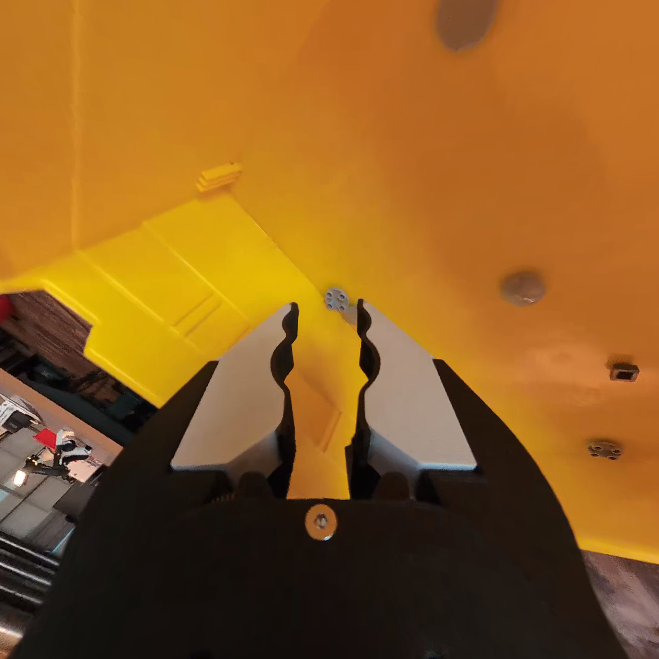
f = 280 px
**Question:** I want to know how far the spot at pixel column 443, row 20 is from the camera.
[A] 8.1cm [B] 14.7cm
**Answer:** A

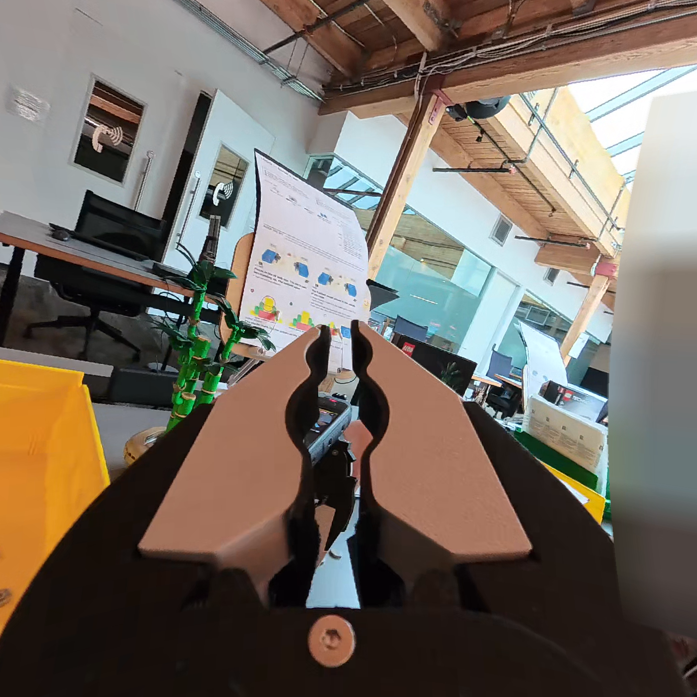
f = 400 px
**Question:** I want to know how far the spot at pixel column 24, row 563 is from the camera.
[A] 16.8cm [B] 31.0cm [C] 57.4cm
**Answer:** B

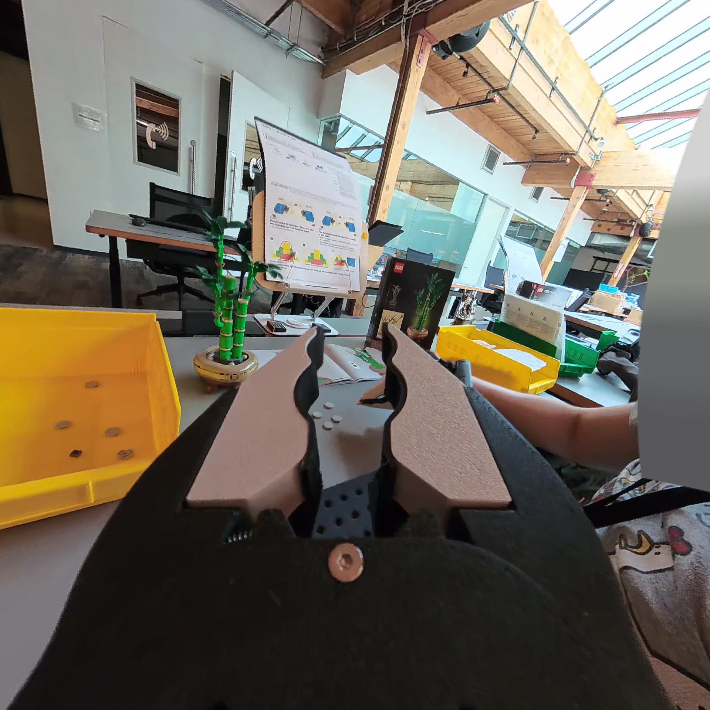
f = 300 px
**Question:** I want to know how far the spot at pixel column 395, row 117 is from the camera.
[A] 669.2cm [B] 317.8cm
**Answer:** B

